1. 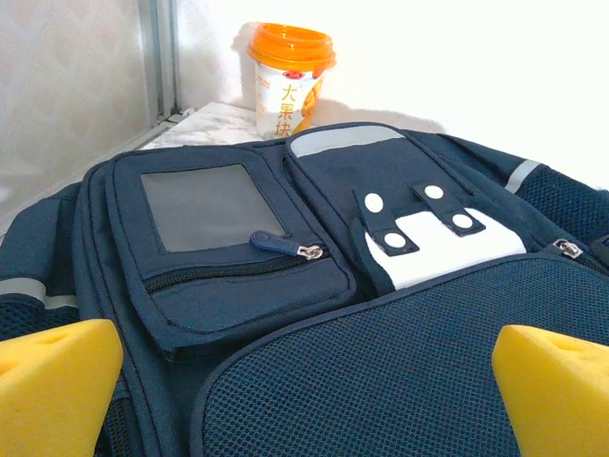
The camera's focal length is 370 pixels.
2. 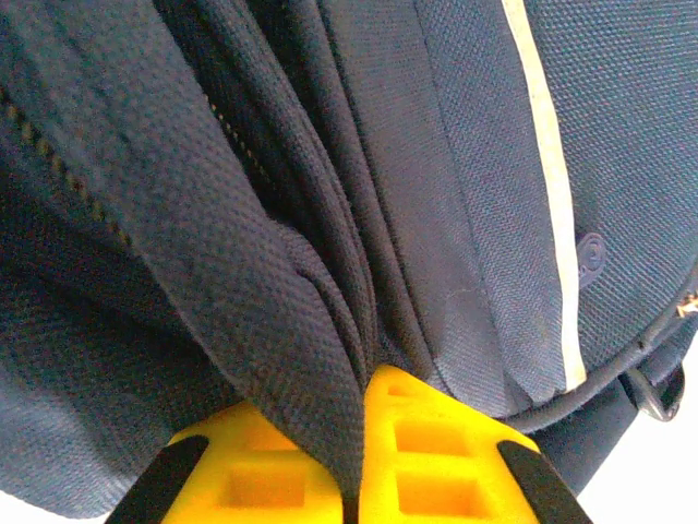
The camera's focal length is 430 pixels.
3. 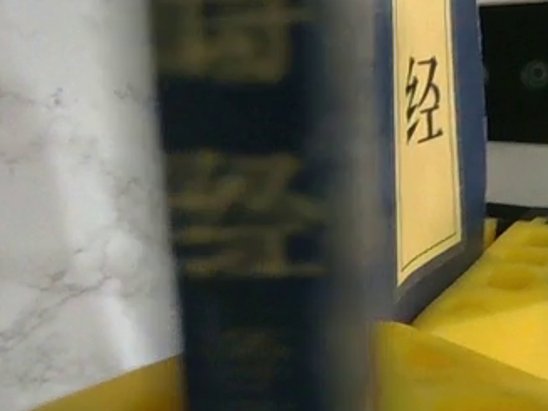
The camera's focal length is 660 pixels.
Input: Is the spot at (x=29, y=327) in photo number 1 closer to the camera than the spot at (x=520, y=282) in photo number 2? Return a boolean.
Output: false
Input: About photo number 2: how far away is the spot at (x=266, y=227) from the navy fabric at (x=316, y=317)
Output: around 1.4 cm
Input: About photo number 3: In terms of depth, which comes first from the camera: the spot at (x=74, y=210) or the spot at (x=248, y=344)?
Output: the spot at (x=248, y=344)
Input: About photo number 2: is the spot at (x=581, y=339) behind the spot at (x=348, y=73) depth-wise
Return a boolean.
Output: true
